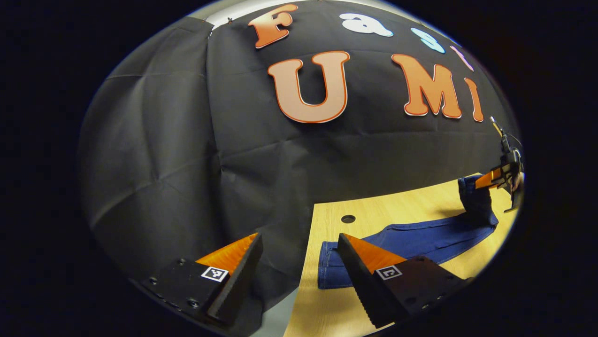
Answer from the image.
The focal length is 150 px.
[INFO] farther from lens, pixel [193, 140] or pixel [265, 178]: pixel [265, 178]
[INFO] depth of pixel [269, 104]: 0.542 meters
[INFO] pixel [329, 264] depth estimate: 0.331 meters
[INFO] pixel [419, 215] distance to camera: 0.415 meters
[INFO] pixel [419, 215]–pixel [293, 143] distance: 0.611 meters
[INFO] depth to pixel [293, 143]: 0.587 meters
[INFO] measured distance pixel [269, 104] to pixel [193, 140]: 0.335 meters
